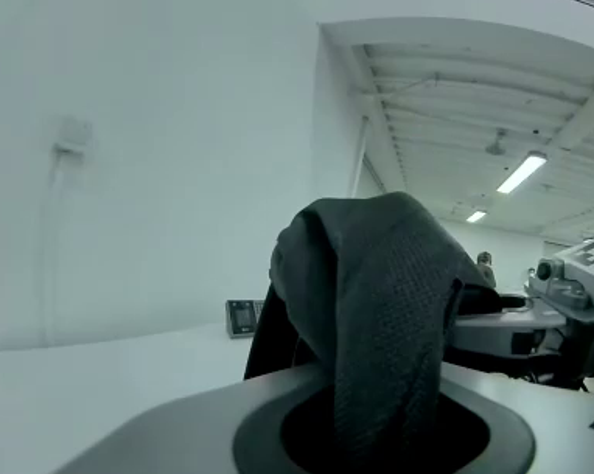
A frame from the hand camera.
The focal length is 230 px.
Q: At what distance from the camera does the point at (531, 185) appear, in meters? No need to be exact.
A: approx. 2.4 meters
Q: At what distance from the camera does the point at (487, 132) appear, in meters? No need to be exact.
A: approx. 1.8 meters
Q: At what distance from the camera does the point at (237, 369) appear, in meters? No need to be exact.
A: approx. 0.6 meters
Q: At what distance from the camera does the point at (540, 230) appear, in meters? No need to be exact.
A: approx. 3.3 meters
Q: At what distance from the camera does the point at (568, 101) appear, in meters? No need to be exact.
A: approx. 0.9 meters
Q: At what distance from the camera does the point at (521, 193) appear, in meters? No need to be exact.
A: approx. 2.7 meters
Q: Is distance camera to the point at (419, 331) smaller than 0.15 meters? Write 1 for yes and 0 for no.
A: 1
